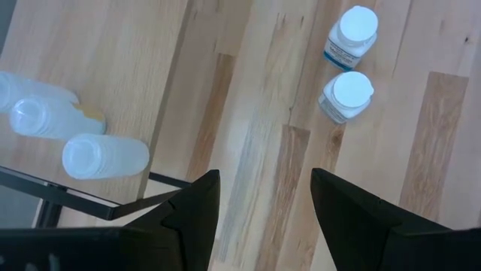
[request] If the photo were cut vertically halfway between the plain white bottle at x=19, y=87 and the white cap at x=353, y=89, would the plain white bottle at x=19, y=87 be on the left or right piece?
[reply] left
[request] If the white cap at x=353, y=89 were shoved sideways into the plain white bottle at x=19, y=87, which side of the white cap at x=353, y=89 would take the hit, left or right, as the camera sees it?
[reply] left
